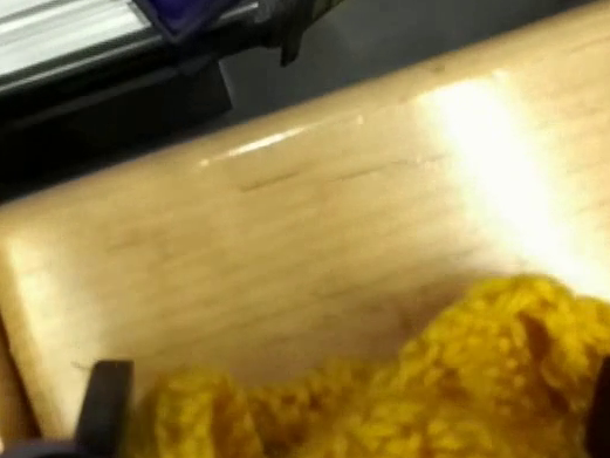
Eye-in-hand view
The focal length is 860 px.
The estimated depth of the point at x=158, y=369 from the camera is 18.4 centimetres.
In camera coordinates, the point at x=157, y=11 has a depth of 23.9 centimetres.
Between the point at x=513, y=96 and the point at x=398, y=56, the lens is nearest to the point at x=513, y=96.
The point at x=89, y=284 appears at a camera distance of 18.4 centimetres.
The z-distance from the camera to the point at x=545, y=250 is 18.9 centimetres.
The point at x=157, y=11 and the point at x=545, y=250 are 12.2 centimetres apart.
